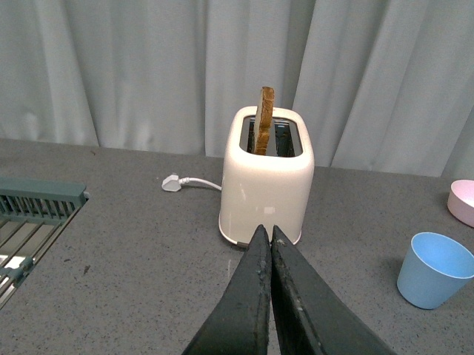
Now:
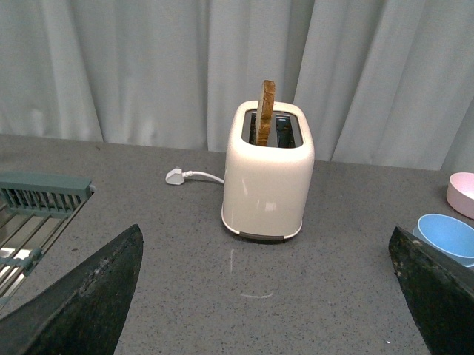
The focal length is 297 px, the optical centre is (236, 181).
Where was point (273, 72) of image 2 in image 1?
[272, 76]
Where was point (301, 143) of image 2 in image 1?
[301, 152]
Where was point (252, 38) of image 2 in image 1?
[250, 42]
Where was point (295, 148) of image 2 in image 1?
[294, 157]
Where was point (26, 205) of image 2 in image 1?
[18, 212]
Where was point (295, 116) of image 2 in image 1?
[295, 123]
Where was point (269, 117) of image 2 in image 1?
[268, 125]
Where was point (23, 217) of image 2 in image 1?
[15, 223]
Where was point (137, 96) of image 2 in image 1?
[133, 100]
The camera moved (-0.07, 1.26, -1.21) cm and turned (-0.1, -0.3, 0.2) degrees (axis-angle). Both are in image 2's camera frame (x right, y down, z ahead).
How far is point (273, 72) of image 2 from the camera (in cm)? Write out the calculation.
Match in image 1: (272, 76)
Lens distortion: small
With the camera's turn undone = (272, 76) rotated by (0.1, 0.3, -0.2) degrees = (273, 75)
Parallax in y = 75 - 72 = 3 px, too small to triangulate
Depth by eye: about 62.5 cm
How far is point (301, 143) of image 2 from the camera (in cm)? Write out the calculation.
Match in image 1: (301, 152)
Lens distortion: small
With the camera's turn undone = (301, 152) rotated by (0.1, 0.3, -0.2) degrees = (303, 151)
Parallax in y = 151 - 143 = 8 px, too small to triangulate
Depth by eye: about 43.2 cm
